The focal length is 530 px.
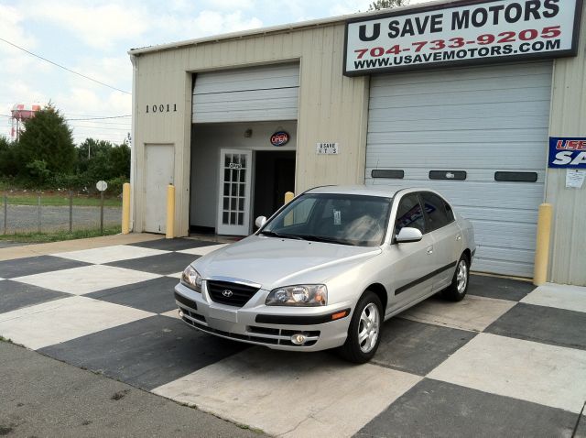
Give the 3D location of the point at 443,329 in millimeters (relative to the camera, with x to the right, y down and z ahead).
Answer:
(1684, 1233, 5934)

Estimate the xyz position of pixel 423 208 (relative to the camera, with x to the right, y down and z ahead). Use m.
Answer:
(1.55, -0.12, 6.29)

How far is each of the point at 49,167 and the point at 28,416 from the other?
48353 millimetres

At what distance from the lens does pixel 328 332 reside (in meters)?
4.32

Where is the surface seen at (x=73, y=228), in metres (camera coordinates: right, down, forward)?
(-6.67, 0.29, 16.16)

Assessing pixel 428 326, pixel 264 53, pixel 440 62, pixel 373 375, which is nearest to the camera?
pixel 373 375

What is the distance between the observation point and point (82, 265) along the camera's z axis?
9.52 meters

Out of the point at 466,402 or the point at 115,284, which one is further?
the point at 115,284

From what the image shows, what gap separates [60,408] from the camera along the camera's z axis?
3.90 metres

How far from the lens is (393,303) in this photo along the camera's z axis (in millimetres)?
5219

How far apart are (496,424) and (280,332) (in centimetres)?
172

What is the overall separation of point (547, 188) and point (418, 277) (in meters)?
4.24

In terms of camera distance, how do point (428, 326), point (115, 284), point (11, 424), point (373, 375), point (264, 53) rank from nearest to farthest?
point (11, 424) < point (373, 375) < point (428, 326) < point (115, 284) < point (264, 53)

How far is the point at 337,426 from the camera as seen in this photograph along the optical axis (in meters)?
3.67

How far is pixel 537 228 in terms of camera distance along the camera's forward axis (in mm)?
8578

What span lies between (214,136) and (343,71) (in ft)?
18.1

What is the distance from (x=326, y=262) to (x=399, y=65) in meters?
6.43

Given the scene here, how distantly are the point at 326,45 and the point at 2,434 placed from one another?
9420 millimetres

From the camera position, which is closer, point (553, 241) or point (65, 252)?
point (553, 241)

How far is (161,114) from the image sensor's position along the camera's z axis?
13805mm

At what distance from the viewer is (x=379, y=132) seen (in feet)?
35.2

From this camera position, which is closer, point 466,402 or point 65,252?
point 466,402

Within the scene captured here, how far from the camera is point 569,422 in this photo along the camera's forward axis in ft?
12.4
